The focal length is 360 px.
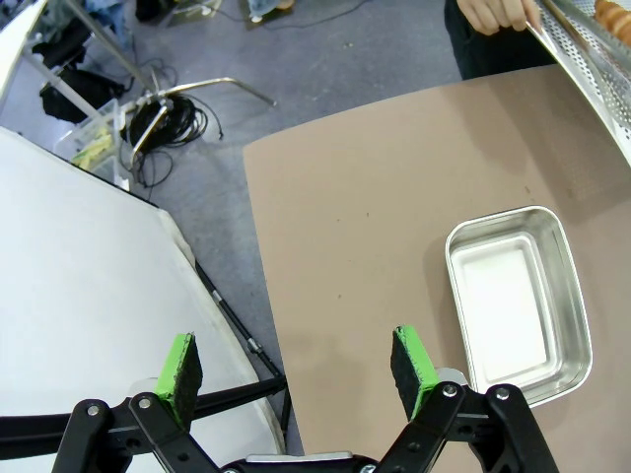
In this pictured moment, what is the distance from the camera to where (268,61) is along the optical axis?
1.609 meters

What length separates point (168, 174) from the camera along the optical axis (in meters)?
1.540

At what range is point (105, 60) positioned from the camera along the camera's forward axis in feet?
6.293

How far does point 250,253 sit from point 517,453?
131.0cm

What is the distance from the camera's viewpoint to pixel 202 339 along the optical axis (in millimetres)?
1125

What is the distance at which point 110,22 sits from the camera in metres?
1.690

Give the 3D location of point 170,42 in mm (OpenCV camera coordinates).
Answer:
(-896, -1226, 1844)

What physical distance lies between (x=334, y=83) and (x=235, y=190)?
0.650m

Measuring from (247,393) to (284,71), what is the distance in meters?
1.408

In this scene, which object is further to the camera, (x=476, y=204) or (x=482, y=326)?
(x=476, y=204)

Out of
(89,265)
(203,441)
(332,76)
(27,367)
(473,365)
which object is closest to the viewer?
(473,365)

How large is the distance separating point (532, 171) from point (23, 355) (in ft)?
2.773

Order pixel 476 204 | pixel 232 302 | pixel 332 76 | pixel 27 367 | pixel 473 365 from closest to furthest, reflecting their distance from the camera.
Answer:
pixel 473 365 → pixel 476 204 → pixel 27 367 → pixel 232 302 → pixel 332 76

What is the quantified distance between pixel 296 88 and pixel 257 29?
1.801ft

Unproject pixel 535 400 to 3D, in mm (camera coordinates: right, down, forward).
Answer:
(206, 149, 267)

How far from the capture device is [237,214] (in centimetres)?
140.4

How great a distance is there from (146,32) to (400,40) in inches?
66.56

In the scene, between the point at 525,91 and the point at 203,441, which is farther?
the point at 203,441

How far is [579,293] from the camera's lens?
0.896ft

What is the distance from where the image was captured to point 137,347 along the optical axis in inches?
32.10

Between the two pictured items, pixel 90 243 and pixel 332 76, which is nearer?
pixel 90 243

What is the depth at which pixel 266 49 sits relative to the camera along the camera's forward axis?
1.637 meters

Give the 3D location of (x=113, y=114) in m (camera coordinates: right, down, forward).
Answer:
(-1.061, -0.668, 1.595)
